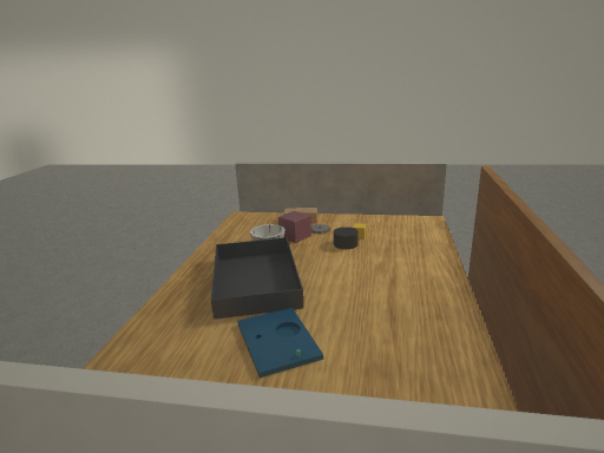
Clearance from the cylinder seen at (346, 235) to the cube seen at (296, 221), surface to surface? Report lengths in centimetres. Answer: 7.1 cm.
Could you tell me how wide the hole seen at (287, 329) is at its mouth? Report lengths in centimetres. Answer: 4.1 cm.
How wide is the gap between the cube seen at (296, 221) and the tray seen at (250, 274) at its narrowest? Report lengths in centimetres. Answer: 5.4 cm.
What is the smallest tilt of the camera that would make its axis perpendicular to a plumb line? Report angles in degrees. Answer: 22 degrees.
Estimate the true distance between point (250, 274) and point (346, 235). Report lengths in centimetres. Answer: 24.6 cm.
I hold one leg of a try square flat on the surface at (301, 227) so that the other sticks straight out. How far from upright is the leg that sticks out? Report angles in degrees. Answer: 89 degrees.
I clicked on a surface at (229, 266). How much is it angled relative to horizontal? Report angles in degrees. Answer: 0 degrees.
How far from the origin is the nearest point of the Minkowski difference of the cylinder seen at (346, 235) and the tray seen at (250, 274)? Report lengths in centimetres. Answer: 11.4 cm.
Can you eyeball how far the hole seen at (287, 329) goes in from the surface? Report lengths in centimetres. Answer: 0.8 cm.
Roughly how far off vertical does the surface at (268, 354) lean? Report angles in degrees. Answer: 90 degrees.
